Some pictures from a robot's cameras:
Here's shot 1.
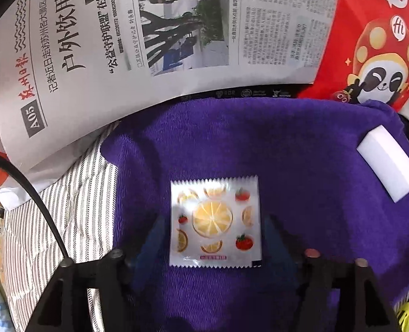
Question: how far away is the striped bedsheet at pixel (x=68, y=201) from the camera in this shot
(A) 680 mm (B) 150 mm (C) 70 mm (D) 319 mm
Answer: B

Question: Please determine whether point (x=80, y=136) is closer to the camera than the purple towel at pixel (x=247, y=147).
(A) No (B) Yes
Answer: B

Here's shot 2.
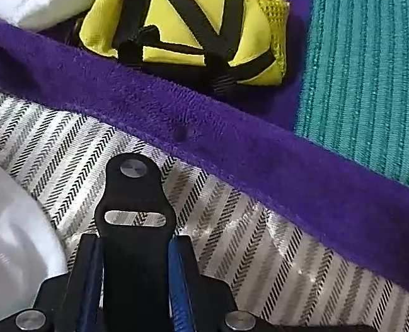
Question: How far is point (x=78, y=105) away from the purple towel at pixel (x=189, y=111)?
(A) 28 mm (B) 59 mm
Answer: B

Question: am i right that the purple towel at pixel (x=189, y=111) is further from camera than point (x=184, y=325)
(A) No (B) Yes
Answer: B

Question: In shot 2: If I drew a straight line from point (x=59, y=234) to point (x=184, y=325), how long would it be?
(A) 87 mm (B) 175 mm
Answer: A

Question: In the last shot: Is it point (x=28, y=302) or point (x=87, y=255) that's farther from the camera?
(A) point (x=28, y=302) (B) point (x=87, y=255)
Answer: A

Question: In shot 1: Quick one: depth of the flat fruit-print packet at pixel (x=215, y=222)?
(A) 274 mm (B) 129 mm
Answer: B

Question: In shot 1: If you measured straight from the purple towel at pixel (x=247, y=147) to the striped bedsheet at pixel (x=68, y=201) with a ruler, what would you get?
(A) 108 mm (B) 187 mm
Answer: B

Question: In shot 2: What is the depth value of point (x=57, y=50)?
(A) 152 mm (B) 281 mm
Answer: A

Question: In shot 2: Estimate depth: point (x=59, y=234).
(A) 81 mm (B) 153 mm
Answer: B

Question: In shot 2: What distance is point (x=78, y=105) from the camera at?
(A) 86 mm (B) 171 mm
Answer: B

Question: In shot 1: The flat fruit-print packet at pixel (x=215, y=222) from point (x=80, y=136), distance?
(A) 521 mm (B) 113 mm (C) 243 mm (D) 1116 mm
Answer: B

